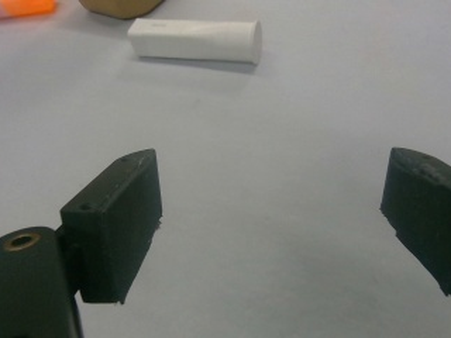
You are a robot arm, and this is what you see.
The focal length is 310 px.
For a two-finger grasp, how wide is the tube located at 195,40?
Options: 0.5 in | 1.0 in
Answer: 1.0 in
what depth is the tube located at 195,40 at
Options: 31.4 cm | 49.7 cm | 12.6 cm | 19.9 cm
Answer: 19.9 cm
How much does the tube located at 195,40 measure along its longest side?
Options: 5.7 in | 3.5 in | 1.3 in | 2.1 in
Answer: 3.5 in
